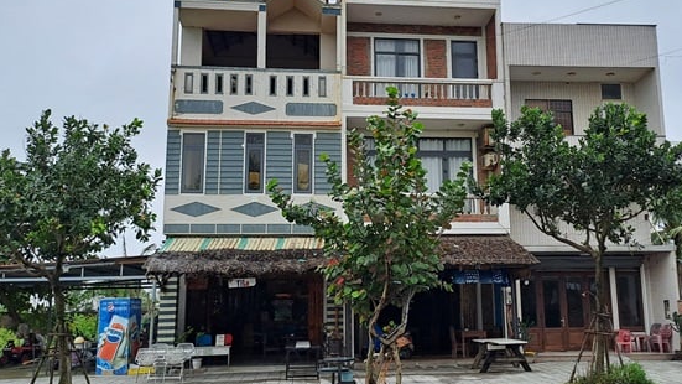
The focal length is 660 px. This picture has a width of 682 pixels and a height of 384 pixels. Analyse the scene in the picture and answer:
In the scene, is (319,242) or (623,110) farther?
(319,242)

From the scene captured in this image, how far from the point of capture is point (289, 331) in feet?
62.0

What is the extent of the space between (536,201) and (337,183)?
414 centimetres

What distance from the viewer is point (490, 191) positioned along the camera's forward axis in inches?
546

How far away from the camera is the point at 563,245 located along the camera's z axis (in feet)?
63.4

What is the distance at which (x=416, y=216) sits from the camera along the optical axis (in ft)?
39.0

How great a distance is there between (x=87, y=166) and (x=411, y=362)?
9.55 m

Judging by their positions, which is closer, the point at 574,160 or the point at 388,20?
the point at 574,160

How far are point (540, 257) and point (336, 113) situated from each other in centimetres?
758

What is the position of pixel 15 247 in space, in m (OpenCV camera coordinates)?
(-5.56, 0.93, 11.86)

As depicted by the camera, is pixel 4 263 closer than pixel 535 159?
No

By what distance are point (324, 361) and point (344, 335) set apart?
536 cm

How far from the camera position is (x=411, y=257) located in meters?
11.8

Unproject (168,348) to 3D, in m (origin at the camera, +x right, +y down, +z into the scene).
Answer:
(-3.87, 3.53, 15.49)

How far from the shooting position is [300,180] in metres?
18.4

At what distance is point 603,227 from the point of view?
13048mm

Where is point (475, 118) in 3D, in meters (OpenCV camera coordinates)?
(3.83, -2.09, 18.47)

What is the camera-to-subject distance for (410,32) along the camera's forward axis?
65.5 ft

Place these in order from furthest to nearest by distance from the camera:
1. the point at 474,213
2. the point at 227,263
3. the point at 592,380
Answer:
the point at 474,213 > the point at 227,263 > the point at 592,380

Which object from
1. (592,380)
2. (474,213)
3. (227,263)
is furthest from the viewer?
(474,213)

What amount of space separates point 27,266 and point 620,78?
57.3 feet

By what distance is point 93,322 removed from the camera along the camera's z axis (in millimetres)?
29304

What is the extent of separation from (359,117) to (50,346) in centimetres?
953
